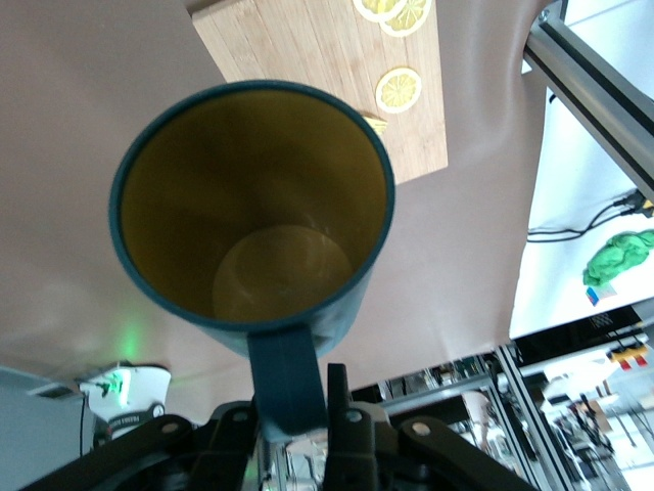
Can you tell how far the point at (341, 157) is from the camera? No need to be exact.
Roughly 14cm

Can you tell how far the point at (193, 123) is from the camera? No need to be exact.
Roughly 13cm

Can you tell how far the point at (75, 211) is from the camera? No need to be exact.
Roughly 56cm

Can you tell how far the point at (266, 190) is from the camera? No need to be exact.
Roughly 17cm

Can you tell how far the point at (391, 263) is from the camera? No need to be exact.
Roughly 83cm

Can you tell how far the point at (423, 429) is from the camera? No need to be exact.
Roughly 11cm

